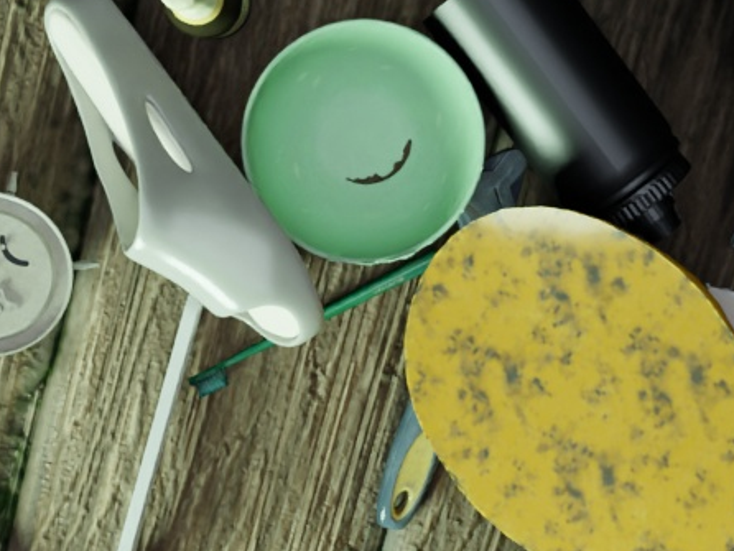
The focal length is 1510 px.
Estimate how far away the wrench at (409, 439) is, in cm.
101.1
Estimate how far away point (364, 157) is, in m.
0.92
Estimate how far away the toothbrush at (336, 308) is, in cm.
101.3
